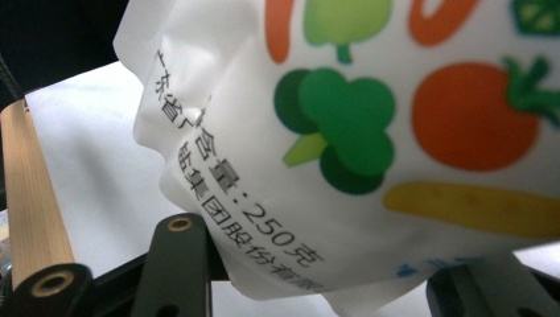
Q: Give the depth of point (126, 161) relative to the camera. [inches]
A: 8.3 inches
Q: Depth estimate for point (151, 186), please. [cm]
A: 19.0 centimeters
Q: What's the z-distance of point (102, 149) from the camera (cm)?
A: 22.7 centimeters
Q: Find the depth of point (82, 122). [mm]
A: 262 millimeters
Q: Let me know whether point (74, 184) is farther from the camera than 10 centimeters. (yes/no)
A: yes
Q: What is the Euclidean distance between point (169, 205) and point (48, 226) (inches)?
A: 3.7 inches
